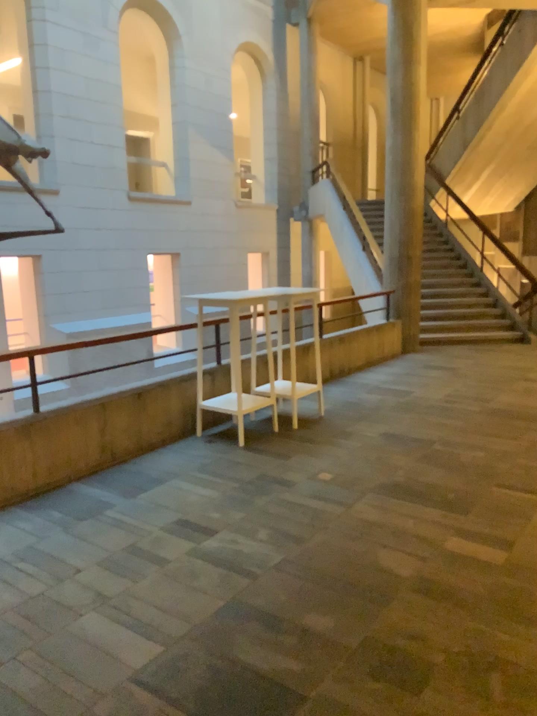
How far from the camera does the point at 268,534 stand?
3158mm

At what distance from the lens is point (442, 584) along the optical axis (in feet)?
8.70

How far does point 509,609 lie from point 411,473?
153cm

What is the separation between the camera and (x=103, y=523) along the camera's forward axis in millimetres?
3336

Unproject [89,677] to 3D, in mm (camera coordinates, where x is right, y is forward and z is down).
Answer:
(-648, 2129, 1190)

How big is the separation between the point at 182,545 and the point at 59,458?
135 cm

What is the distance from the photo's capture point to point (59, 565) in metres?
2.89

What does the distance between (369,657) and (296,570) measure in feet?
2.12

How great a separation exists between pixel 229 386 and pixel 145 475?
1073 millimetres

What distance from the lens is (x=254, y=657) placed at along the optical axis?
222 cm

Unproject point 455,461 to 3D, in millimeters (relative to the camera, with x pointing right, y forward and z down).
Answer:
(1336, 4141, 789)

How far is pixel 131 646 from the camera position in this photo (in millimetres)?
2285

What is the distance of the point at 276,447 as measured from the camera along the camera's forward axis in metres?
4.51

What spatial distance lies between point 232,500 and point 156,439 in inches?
49.8

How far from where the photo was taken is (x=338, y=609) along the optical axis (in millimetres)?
2488

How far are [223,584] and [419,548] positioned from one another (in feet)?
3.34

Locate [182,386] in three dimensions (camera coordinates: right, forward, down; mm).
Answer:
(-704, 4809, 295)

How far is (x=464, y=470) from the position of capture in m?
3.98
